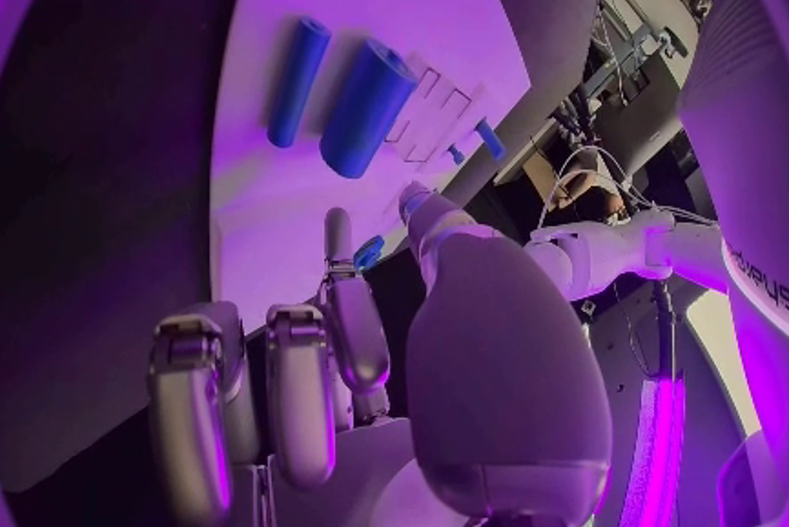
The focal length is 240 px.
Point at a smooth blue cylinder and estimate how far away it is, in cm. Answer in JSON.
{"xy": [308, 39], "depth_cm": 7.3}
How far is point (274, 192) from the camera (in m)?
0.148
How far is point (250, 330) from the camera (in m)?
0.305
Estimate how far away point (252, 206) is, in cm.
14.2
